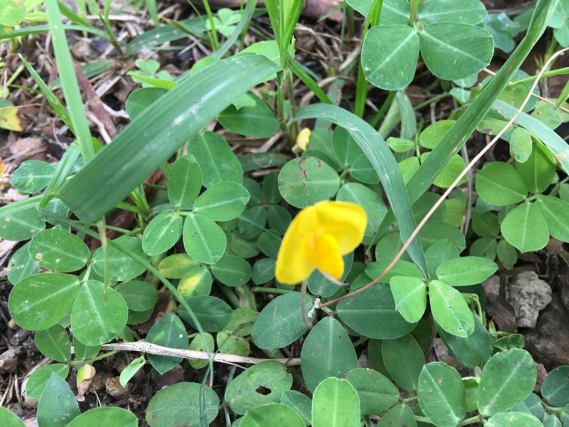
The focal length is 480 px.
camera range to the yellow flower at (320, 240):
105 mm
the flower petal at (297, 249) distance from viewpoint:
101 mm
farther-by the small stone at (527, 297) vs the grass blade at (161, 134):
56 mm
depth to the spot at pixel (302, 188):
169 mm
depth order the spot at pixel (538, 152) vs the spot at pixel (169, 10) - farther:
The spot at pixel (169, 10)
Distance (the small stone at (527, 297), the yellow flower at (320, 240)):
113 mm
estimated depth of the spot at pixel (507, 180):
166 mm
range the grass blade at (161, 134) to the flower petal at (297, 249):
49 mm
